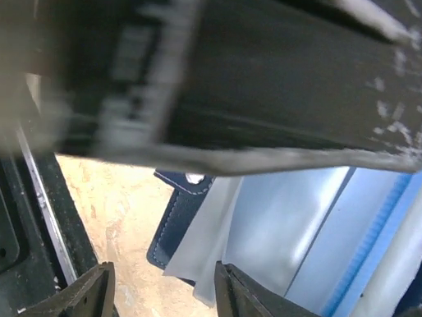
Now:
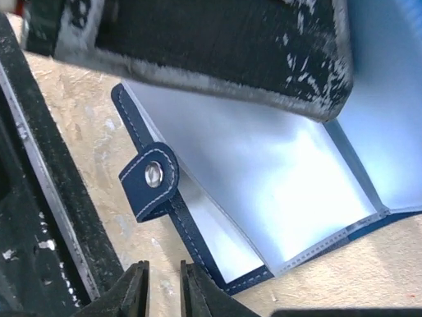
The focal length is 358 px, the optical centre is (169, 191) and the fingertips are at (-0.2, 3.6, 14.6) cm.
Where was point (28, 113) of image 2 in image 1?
[47, 185]
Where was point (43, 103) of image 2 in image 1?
[62, 180]
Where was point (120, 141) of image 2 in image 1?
[129, 223]
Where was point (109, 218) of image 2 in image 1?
[116, 287]
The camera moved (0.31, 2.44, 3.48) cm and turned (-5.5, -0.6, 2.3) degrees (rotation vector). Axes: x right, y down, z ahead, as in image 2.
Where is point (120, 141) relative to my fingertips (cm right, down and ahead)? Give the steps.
Match in image 1: (129, 223)
Lens distortion: small
Without the rotation = (129, 223) rotated by (5.5, 0.6, -2.3) degrees = (134, 190)
Disparity in y = 190 - 141 = 49 px
Pixels from centre = 190 - 191 = -1 px
Depth = (focal length · move down - pixels from centre · move ahead) / disparity = (358 · 2.44 - (-1) · 3.48) / 49 = (873.52 - (-3.48)) / 49 = 877 / 49 = 17.9 cm
Right of the camera = (x - centre x) · depth / focal length = (120 - 169) · 17.9 / 358 = -2.4 cm
Down from the camera = (y - centre y) · depth / focal length = (141 - 191) · 17.9 / 358 = -2.5 cm
From the fingertips = (right, down, depth) - fingertips = (-2.4, -2.5, 17.9) - (-0.2, 3.6, 14.6) = (-2.2, -6.1, 3.3) cm
If I closed now, would that point be between the fingertips? no
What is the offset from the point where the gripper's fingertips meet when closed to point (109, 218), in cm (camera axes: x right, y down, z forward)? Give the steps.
Match in image 1: (116, 287)
Lens distortion: small
Without the rotation = (116, 287) rotated by (5.5, 0.6, -2.3) degrees = (124, 253)
Disparity in y = 253 - 218 = 35 px
Pixels from centre = 253 - 191 = 62 px
Depth = (focal length · move down - pixels from centre · move ahead) / disparity = (358 · 2.44 - 62 · 3.48) / 35 = (873.52 - 215.76) / 35 = 657.76 / 35 = 18.8 cm
Right of the camera = (x - centre x) · depth / focal length = (109 - 169) · 18.8 / 358 = -3.2 cm
Down from the camera = (y - centre y) · depth / focal length = (218 - 191) · 18.8 / 358 = 1.4 cm
From the fingertips = (right, down, depth) - fingertips = (-3.2, 1.4, 18.8) - (-0.2, 3.6, 14.6) = (-3.0, -2.2, 4.2) cm
If I closed now, would that point be between the fingertips? no
